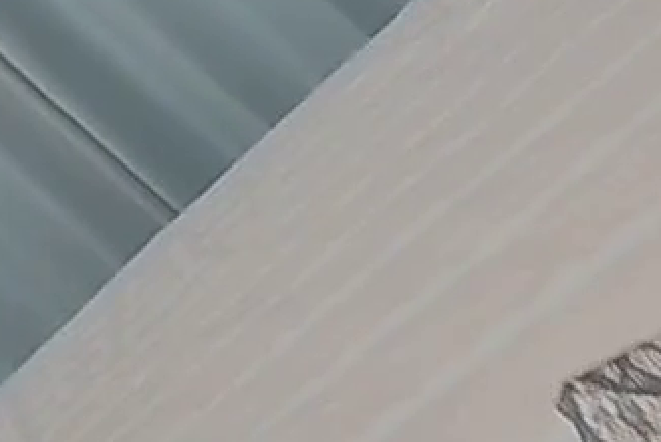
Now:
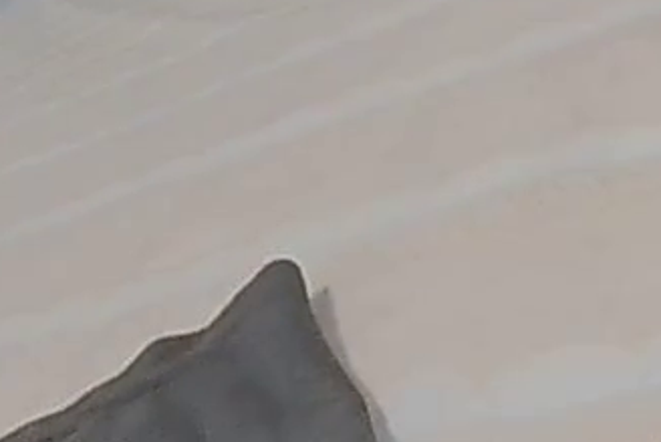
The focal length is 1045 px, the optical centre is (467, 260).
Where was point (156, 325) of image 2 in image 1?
out of view
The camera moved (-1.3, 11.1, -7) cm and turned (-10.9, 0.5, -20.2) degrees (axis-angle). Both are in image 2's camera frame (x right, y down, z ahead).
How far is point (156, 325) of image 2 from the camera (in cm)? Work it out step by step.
Same point in image 1: out of view, so can't triangulate
Depth by eye ~ 27.2 cm
